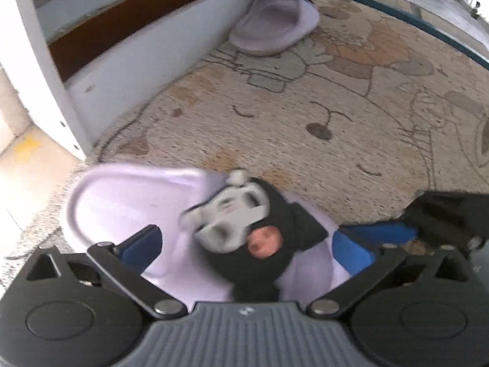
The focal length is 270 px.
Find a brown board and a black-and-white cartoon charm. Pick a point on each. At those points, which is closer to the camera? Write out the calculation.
Brown board: at (138, 16), depth ≈ 33.0 cm
Black-and-white cartoon charm: at (242, 228), depth ≈ 12.5 cm
Depths: 12.5 < 33.0
Closer: black-and-white cartoon charm
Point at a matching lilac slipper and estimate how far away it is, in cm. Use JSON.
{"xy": [274, 27], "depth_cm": 35.3}
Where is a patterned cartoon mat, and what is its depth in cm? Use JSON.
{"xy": [353, 106], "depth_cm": 29.7}
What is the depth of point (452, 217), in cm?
12.9
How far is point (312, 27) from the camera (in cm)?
37.4
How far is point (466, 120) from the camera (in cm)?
31.4
